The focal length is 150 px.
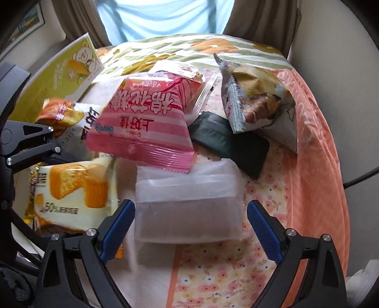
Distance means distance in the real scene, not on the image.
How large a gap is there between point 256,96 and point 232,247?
13.8 cm

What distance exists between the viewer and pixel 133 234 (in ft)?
0.40

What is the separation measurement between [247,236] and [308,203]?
0.232ft

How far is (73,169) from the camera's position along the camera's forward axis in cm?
9.5

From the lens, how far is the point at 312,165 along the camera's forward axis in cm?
10.9

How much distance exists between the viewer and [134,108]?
11.7 cm

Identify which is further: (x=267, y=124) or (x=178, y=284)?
(x=267, y=124)

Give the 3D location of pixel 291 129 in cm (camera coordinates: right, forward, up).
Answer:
(11.1, 12.8, 3.6)

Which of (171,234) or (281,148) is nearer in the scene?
(171,234)

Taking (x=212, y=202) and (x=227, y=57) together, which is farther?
(x=227, y=57)

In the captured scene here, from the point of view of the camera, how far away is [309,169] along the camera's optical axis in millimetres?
113

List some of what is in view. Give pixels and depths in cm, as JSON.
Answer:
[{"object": "translucent white packet", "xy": [187, 206], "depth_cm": 9.8}]

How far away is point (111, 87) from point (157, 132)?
0.21 meters

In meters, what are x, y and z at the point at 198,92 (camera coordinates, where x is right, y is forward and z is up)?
(0.013, 0.192, 0.099)

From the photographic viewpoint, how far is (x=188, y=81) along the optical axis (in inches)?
5.41

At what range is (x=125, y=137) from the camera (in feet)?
0.40

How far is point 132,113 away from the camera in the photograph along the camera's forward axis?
11.7cm

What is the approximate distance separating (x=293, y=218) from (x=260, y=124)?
3.99 inches
